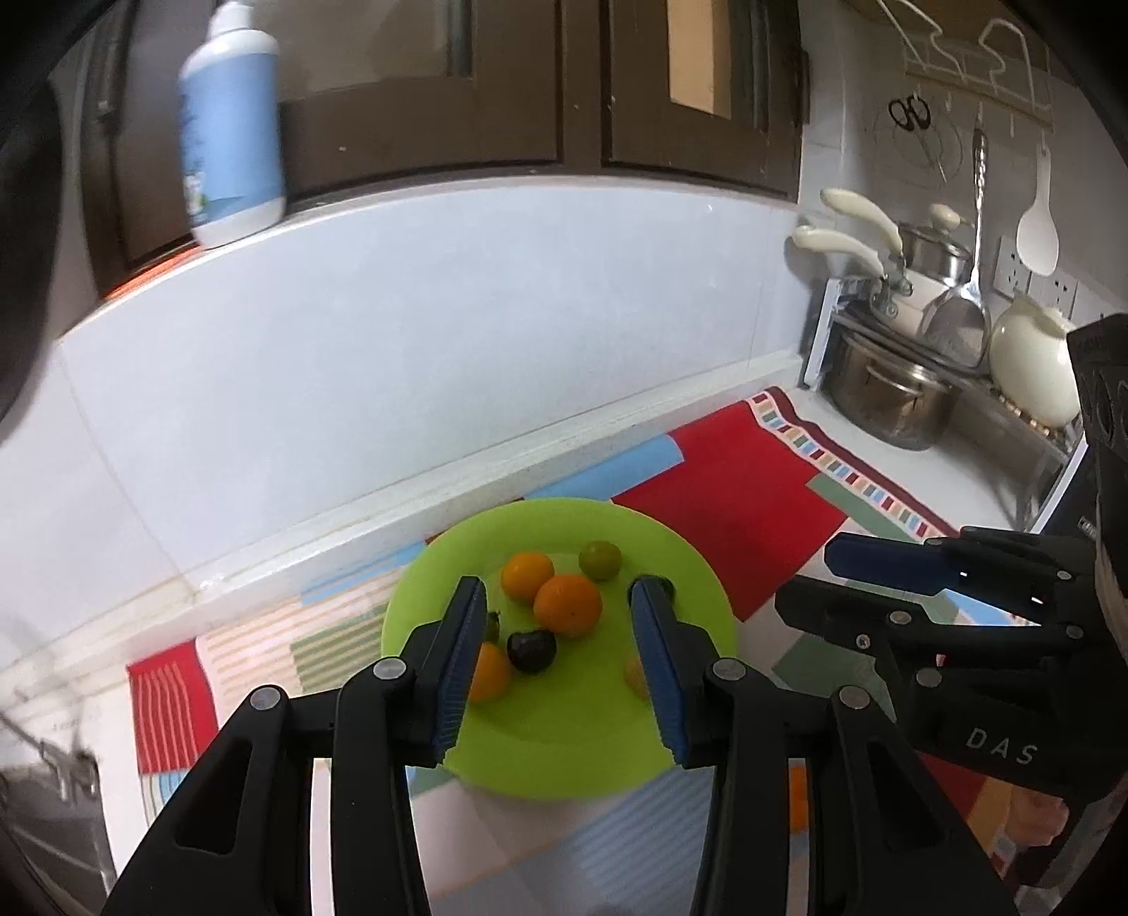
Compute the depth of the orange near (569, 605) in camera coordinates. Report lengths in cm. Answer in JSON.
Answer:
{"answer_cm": 24.2}
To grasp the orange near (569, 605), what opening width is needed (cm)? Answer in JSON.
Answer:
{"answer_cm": 3.9}
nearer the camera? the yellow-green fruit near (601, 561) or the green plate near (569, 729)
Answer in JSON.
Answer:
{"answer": "green plate"}
